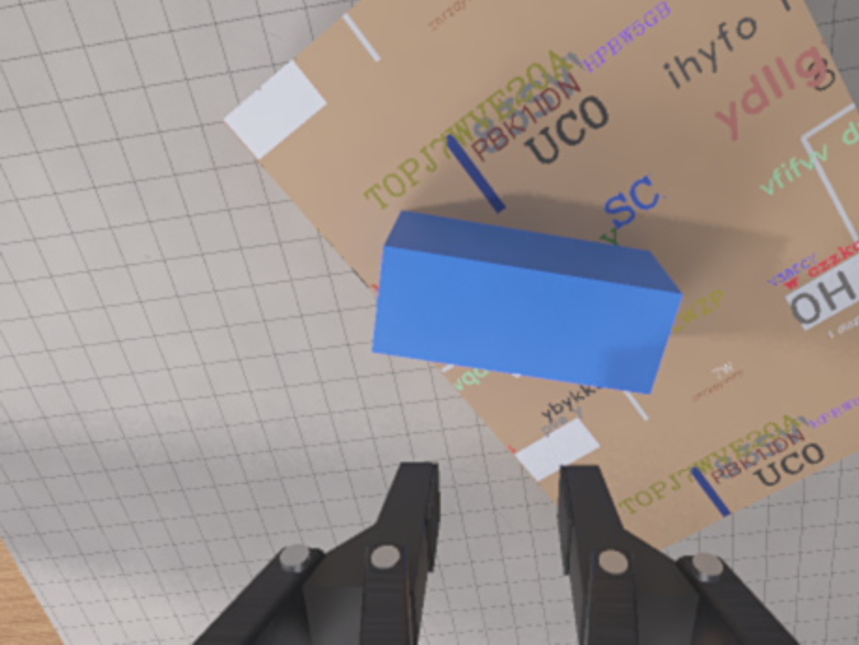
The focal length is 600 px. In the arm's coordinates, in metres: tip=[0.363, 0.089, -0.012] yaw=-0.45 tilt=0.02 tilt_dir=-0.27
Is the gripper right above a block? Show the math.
Block: pixel (523, 303)
Going straight down, the gripper lands at: (494, 327)
Offset right in the picture ≈ 0.007 m
Offset up in the picture ≈ 0.024 m
Picture right, in the arm's axes = (cos(yaw), sin(yaw)) = (cos(-0.45), sin(-0.45)) = (0.900, -0.435)
Picture up, in the arm's axes = (-sin(yaw), cos(yaw)) = (0.435, 0.900)
Move = offset right * picture right + offset up * picture up = 0.007 * (0.900, -0.435) + 0.024 * (0.435, 0.900) = (0.017, 0.019) m
Target = tip + move = (0.363, 0.089) + (0.017, 0.019) = (0.380, 0.108) m
Length of the move = sqrt(0.017^2 + 0.019^2) = 0.025 m
Lined up (within 0.02 m)? 0.025 >= 0.02, so no
